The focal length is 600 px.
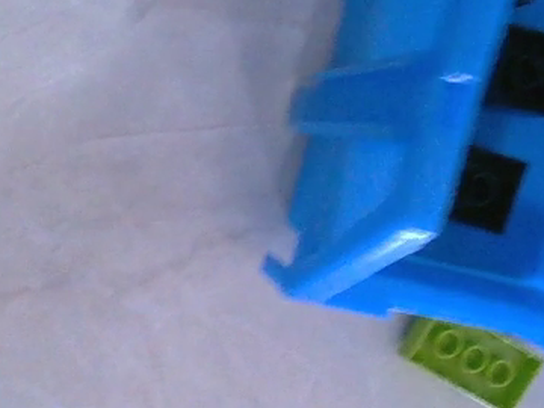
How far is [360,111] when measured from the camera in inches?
7.05

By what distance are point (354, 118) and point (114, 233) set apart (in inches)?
4.33

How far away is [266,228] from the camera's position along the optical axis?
10.02 inches

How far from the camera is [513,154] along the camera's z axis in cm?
27.9

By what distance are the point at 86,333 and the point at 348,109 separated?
13.9cm

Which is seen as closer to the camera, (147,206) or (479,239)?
(147,206)

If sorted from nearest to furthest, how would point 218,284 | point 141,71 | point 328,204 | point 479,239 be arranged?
point 328,204
point 141,71
point 218,284
point 479,239

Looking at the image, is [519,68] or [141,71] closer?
[141,71]

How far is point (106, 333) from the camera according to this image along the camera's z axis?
0.241 m

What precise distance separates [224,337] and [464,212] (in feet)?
0.369

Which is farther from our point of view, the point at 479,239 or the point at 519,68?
the point at 479,239

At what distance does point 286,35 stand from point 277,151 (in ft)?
0.155

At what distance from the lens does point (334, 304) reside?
20.7 cm

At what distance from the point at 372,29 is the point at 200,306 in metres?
0.128

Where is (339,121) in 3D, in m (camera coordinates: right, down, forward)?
(0.021, -0.026, 0.191)

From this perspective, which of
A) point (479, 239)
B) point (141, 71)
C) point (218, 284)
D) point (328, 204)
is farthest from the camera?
point (479, 239)

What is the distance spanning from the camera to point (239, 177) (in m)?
0.248

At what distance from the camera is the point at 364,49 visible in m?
0.214

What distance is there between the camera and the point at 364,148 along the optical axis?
0.183m

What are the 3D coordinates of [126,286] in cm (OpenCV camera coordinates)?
(-6.0, 3.4, 24.0)

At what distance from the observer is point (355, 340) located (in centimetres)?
27.4

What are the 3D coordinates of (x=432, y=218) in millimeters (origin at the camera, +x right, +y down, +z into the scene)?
(38, 4, 147)

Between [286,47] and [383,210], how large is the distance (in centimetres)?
11.2
